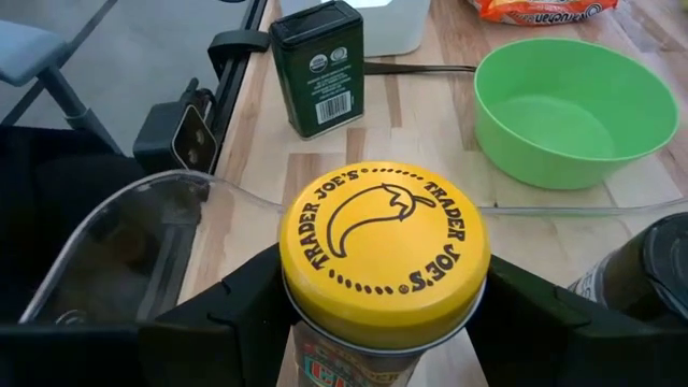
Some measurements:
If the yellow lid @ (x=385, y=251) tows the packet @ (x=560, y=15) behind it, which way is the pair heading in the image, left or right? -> Left.
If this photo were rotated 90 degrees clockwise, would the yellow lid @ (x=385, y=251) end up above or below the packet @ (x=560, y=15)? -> Above.
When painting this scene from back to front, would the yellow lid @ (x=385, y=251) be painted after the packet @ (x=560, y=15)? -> Yes.
